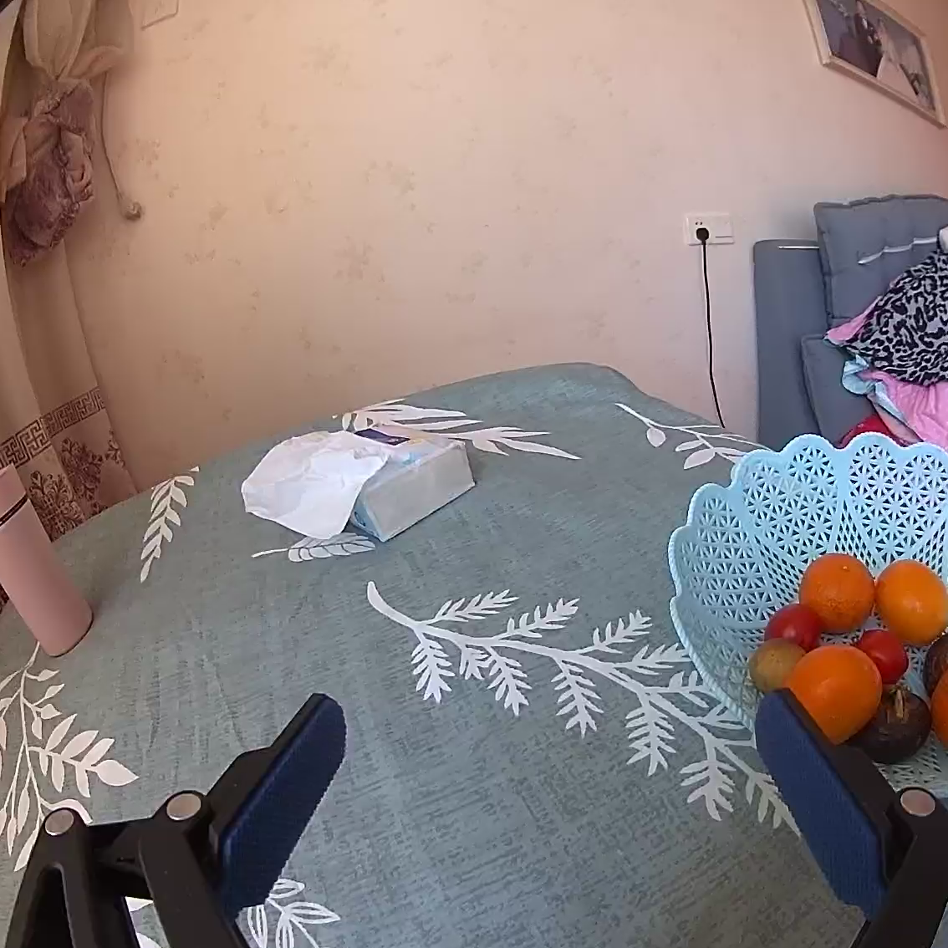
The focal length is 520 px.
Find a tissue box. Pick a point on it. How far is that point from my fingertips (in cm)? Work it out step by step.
Where the fingertips would meet: pixel (548, 684), depth ≈ 13.1 cm
Tissue box: pixel (431, 475), depth ≈ 36.6 cm
Ahead = object depth − fingertip depth = 36.6 − 13.1 = 23.5 cm
Right of the fingertips ≈ -8.5 cm
Down from the fingertips ≈ -8.9 cm
Straight-line distance = √(ahead² + right² + down²) = √(23.5² + (-8.5)² + (-8.9)²) = 26.5 cm
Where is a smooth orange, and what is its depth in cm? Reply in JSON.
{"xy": [910, 591], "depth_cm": 19.6}
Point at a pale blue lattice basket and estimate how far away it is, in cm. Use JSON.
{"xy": [882, 501], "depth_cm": 25.7}
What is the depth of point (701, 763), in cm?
19.1
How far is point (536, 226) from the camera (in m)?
1.012
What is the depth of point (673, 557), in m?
0.219
